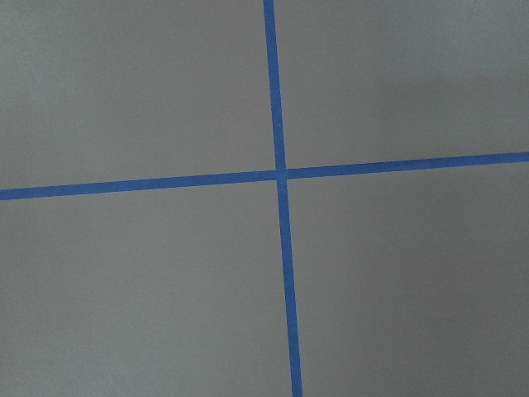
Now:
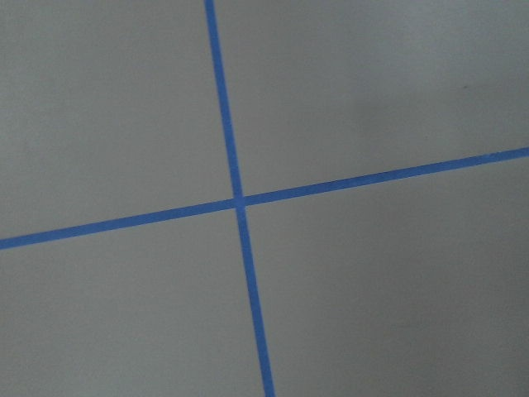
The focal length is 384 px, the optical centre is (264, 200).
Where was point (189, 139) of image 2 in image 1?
[236, 103]
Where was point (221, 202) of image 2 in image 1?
[263, 172]
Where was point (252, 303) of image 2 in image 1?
[284, 279]
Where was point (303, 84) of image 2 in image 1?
[362, 55]
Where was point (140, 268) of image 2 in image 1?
[175, 231]
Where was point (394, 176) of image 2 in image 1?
[447, 163]
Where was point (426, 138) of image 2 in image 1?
[485, 126]
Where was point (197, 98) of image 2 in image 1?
[249, 59]
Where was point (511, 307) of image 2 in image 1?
out of view
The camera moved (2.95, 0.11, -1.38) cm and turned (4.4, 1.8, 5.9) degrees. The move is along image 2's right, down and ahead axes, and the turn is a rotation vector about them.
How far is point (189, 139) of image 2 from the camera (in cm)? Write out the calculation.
Same point in image 1: (236, 103)
Lens distortion: small
With the camera's turn undone = (236, 103) rotated by (-4.4, -1.8, -5.9) degrees = (216, 137)
Parallax in x = 216 − 189 = 27 px
Pixels from centre = 216 − 264 = -48 px
Depth = (focal length × move right − pixels from centre × move ahead) ÷ parallax = (384 × 2.95 − (-48) × (-1.38)) ÷ 27 = (1132.8 − 66.24) ÷ 27 = 1066.56 ÷ 27 = 39.5 cm
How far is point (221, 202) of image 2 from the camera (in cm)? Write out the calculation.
Same point in image 1: (263, 172)
Lens distortion: small
With the camera's turn undone = (263, 172) rotated by (-4.4, -1.8, -5.9) degrees = (250, 202)
Parallax in x = 250 − 221 = 29 px
Pixels from centre = 250 − 264 = -14 px
Depth = (focal length × move right − pixels from centre × move ahead) ÷ parallax = (384 × 2.95 − (-14) × (-1.38)) ÷ 29 = (1132.8 − 19.32) ÷ 29 = 1113.48 ÷ 29 = 38.4 cm
